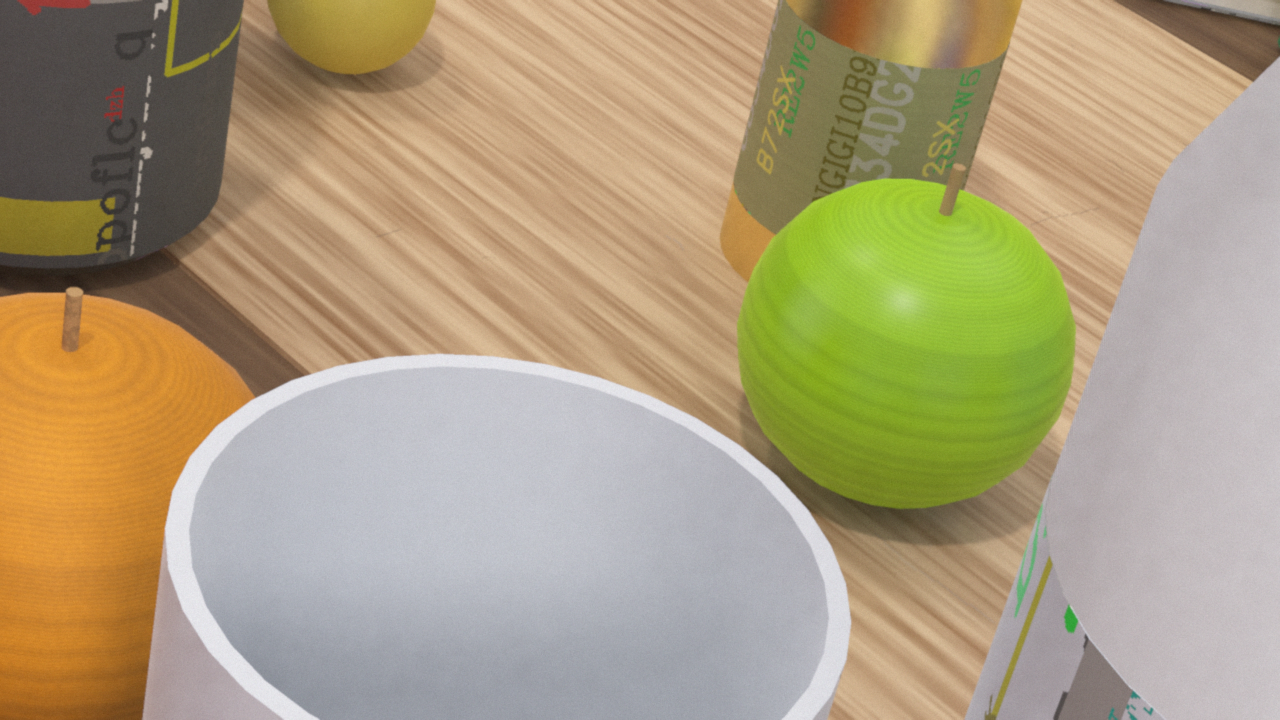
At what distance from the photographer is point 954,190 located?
48.9cm

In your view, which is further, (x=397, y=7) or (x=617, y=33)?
(x=617, y=33)

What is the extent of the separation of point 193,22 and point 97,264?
54 millimetres

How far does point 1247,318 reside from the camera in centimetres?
22.8

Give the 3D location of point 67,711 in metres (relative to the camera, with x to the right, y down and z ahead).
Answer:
(-0.085, 0.052, 0.387)

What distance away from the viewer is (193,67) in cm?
51.0

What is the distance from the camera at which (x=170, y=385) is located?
394 mm

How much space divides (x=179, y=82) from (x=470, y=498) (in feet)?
0.507

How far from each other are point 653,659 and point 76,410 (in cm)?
9.4

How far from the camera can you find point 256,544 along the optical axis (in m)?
0.373

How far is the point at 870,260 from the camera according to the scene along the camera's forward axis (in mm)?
483

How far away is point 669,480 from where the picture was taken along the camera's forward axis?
0.380 metres

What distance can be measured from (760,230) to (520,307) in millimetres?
57

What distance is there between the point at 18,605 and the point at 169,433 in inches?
1.33

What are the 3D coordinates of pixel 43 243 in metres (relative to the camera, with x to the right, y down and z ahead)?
(-0.118, -0.023, 0.513)

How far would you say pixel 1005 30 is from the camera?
0.542m

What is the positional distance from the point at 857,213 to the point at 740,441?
59mm

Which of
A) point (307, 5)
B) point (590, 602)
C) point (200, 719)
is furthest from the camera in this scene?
point (307, 5)

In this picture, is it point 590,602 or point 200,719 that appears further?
point 590,602

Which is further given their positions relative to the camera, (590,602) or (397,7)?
(397,7)

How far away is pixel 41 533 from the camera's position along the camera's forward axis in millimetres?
376

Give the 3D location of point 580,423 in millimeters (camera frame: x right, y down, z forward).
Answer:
(-9, 9, 381)

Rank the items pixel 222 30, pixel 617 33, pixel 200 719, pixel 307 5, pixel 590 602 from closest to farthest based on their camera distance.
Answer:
pixel 200 719 < pixel 590 602 < pixel 222 30 < pixel 307 5 < pixel 617 33
